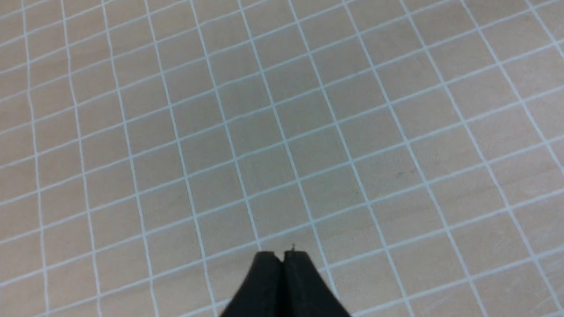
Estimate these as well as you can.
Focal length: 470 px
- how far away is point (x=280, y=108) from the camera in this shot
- approx. 42.2 centimeters
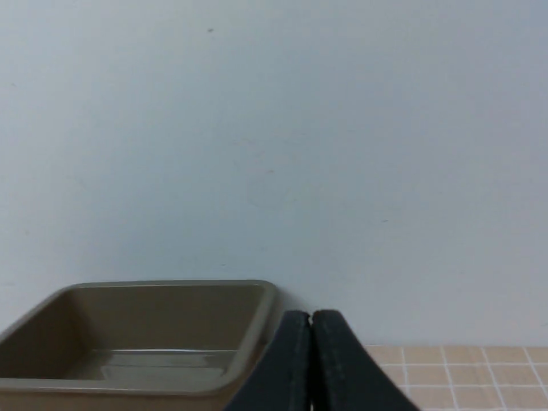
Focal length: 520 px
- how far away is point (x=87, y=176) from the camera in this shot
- approx. 66.9 centimeters
